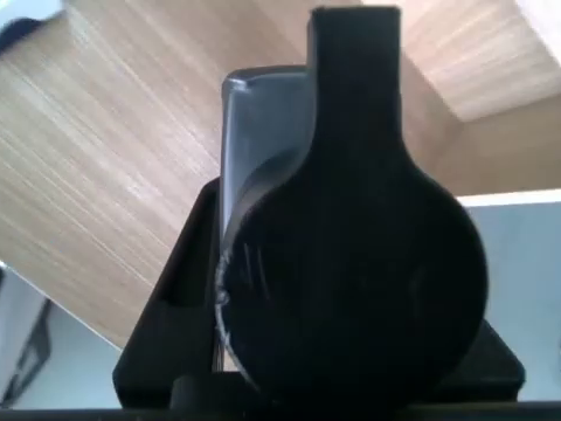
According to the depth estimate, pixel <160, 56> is thirty-seven centimetres from the camera.
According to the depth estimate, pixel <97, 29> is thirty-five centimetres from the camera.
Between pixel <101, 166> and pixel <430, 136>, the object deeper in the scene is pixel <430, 136>.
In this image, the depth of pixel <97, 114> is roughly thirty-four centimetres.
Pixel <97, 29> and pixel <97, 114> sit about eight centimetres from each other.
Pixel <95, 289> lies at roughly thirty-four centimetres from the camera.
